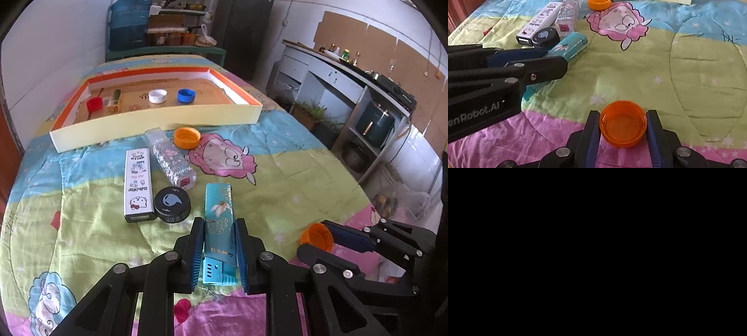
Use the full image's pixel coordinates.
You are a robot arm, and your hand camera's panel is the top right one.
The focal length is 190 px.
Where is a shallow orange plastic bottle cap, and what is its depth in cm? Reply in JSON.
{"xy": [622, 123], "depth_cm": 11.7}
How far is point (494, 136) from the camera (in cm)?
11.9
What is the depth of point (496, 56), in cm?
12.5
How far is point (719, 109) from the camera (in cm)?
13.7
